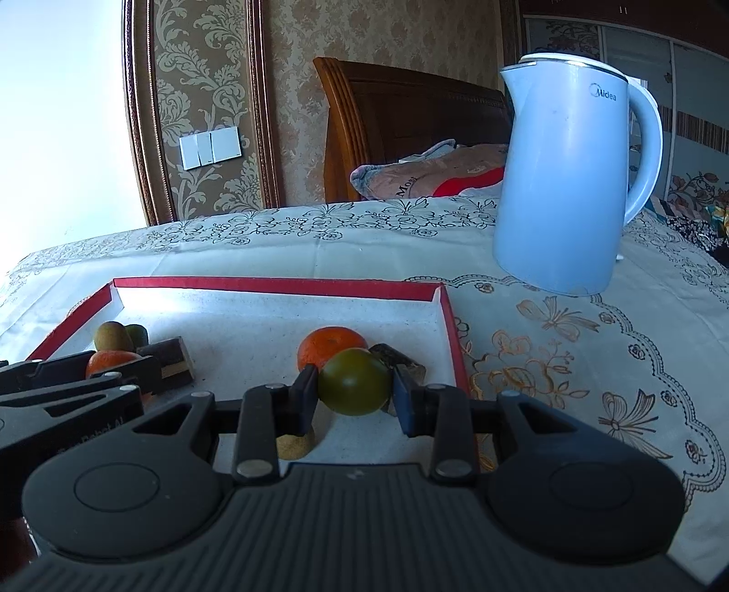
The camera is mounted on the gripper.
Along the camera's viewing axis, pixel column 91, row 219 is 67 centimetres out.
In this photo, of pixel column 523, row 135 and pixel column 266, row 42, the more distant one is pixel column 266, row 42.
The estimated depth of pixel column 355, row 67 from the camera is 106 centimetres.
